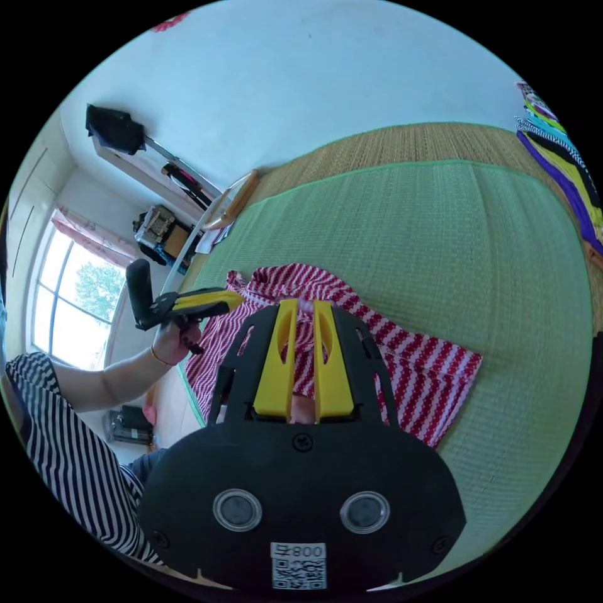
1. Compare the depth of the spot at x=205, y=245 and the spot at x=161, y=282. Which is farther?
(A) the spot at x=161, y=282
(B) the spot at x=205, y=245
A
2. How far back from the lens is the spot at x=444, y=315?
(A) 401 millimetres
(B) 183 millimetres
B
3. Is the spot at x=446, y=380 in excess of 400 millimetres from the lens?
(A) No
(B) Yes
A
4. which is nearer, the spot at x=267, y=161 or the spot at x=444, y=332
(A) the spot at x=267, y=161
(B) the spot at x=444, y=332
B
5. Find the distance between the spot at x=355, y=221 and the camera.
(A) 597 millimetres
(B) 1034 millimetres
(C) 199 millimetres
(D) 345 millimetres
D
